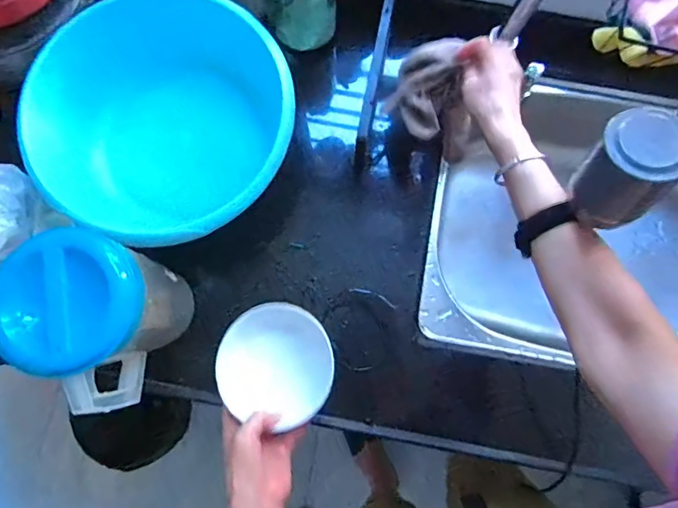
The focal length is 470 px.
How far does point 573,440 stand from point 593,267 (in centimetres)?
28.6

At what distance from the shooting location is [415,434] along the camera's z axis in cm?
60.7

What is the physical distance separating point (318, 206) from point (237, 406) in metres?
0.28

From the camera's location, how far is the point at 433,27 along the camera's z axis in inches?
30.12

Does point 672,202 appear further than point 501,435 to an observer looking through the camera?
Yes

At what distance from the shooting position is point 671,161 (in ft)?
1.04

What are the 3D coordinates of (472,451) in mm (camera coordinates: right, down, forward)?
(168, 245, 610)

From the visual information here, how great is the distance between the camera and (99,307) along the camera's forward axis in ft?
1.35

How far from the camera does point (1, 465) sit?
4.532 ft

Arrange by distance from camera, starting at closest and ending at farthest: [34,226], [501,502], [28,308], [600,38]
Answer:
[28,308] < [600,38] < [34,226] < [501,502]

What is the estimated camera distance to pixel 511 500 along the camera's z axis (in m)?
0.92

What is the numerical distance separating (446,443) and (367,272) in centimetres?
23.5

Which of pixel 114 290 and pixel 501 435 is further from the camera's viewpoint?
pixel 501 435

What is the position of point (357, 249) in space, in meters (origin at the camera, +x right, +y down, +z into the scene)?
(0.027, -0.008, 0.642)

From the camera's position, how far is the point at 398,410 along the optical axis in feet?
2.03

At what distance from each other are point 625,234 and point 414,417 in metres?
0.52

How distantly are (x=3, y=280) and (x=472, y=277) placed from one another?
0.70 meters

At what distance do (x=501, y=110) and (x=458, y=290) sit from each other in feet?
1.38

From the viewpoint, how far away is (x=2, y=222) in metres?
0.57

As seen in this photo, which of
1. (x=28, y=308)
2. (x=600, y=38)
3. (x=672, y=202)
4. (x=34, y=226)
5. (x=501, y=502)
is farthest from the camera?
(x=501, y=502)

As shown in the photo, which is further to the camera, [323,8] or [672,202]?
[672,202]

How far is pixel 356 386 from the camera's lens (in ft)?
2.04

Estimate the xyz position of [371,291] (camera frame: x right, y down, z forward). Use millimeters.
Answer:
(45, 47, 634)
